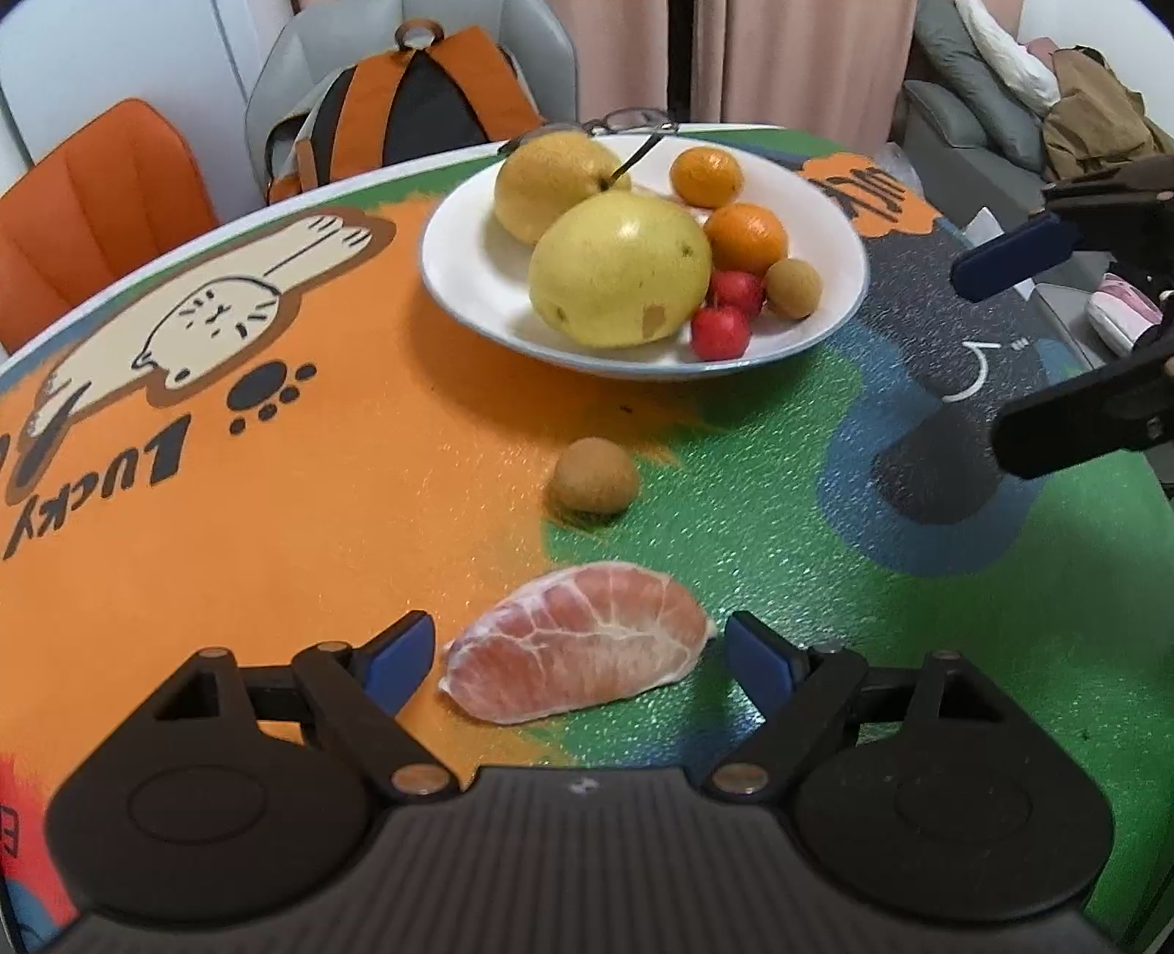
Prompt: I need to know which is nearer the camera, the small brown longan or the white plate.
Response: the small brown longan

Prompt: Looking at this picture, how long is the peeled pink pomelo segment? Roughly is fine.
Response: 3 inches

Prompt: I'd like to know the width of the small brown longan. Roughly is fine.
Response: 1 inch

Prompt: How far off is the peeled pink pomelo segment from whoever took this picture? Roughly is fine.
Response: 6 inches

